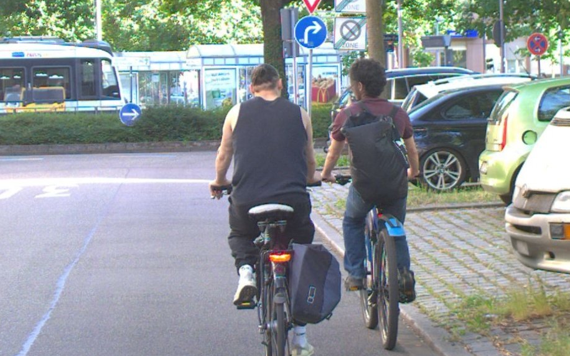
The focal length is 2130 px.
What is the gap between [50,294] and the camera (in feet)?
54.1

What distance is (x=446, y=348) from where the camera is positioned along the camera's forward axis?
13.3m

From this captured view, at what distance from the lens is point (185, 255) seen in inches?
793

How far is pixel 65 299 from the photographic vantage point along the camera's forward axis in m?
16.1
